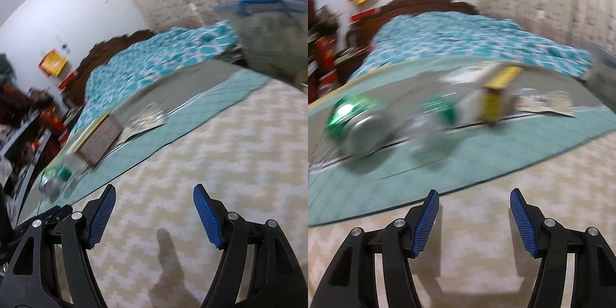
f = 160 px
<question>What distance separates the small carton seen at (492, 97) from the camera in cm?</question>
<answer>16.4 cm.</answer>
<question>For this photo, is the green can seen at (353, 127) or pixel (462, 76) closer to the camera?</question>
<answer>The green can seen at (353, 127).</answer>
<question>Range to the plastic bottle seen at (434, 122) in cm?</question>
<answer>13.7 cm.</answer>
<question>From the camera, how far is the teal mat seen at (504, 142) in cm?</question>
<answer>17.9 cm.</answer>
<question>Determine whether pixel (517, 218) is positioned farther from the camera than pixel (487, 172).</question>
<answer>No.</answer>
<question>the depth at pixel (428, 49) in cm?</question>
<answer>61.0 cm.</answer>
<question>What distance separates pixel (507, 188) from the camera in cm?</question>
<answer>14.0 cm.</answer>
